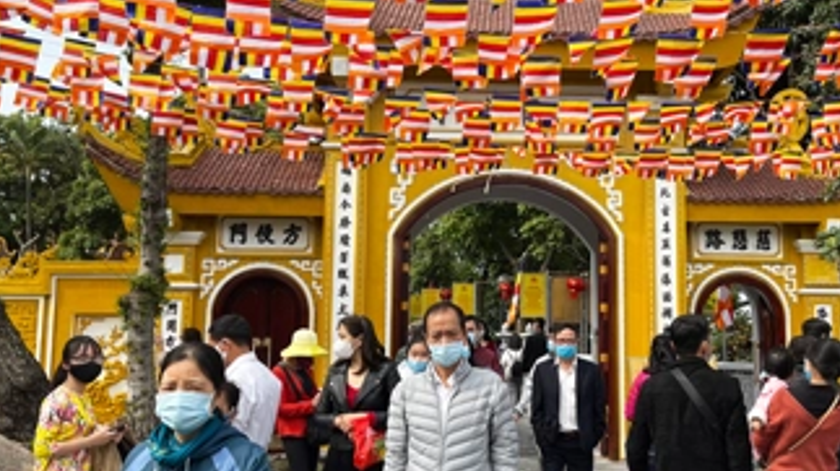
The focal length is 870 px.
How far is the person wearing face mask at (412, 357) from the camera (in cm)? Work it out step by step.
Endpoints: (420, 334), (401, 380)
Real span ~ 29.8 cm
Span in pixels = sqrt((420 - 401)**2 + (380 - 334)**2) = 50 px
Depth = focal length * real span / span in pixels = 870 * 29.8 / 50 = 518.5 cm
